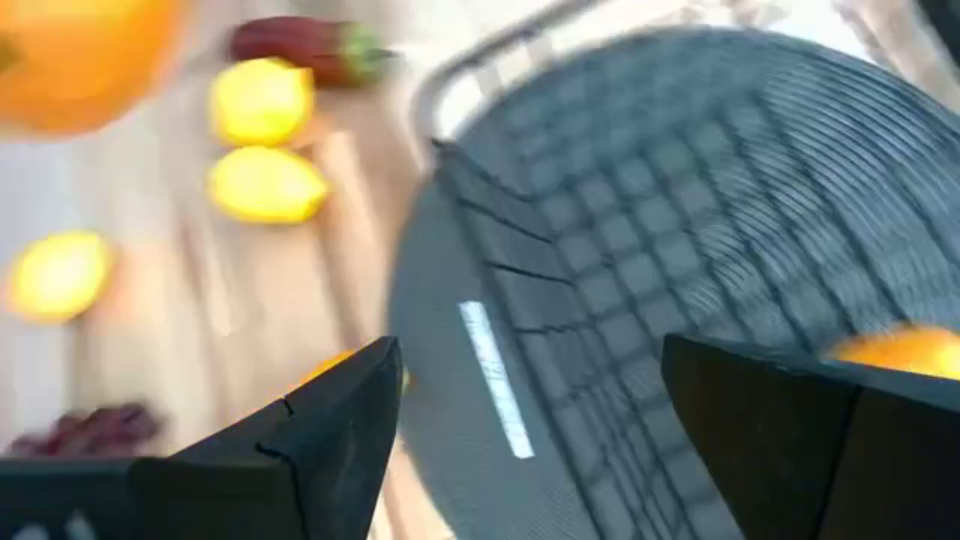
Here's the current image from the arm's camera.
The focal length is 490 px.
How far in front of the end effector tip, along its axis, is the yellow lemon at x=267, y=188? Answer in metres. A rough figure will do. ~0.21 metres.
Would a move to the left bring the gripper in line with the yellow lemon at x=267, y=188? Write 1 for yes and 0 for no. 1
